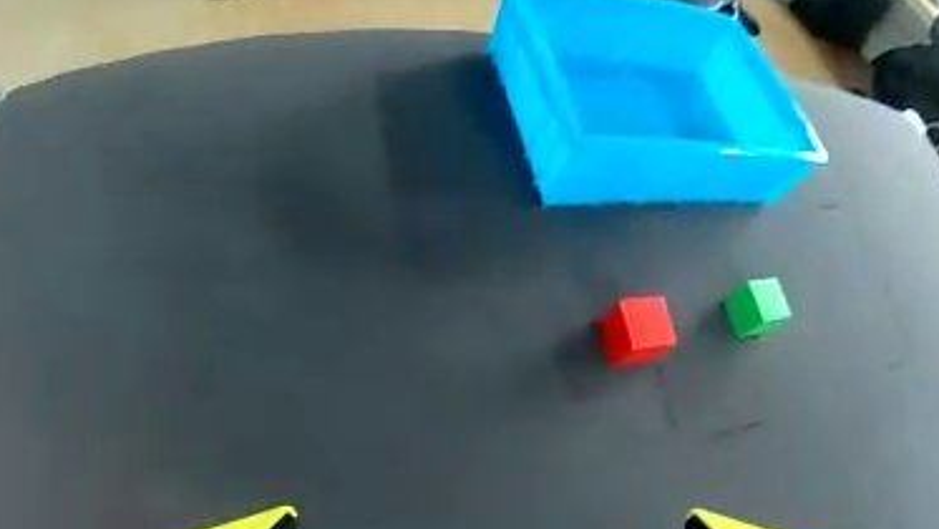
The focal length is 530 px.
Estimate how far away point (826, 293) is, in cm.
37.3
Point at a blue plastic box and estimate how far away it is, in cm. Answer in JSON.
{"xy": [648, 99], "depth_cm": 39.8}
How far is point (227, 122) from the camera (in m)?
0.307
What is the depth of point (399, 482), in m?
0.252
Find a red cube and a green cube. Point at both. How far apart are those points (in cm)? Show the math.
Red cube: pixel (635, 331), depth ≈ 28.2 cm
Green cube: pixel (759, 306), depth ≈ 30.8 cm
Offset in the image plane ≈ 9.4 cm
Depth offset = 30.8 - 28.2 = 2.6 cm
Straight-line distance = sqrt(offset in the image plane^2 + depth offset^2) = sqrt(9.4^2 + 2.6^2) = 9.8 cm
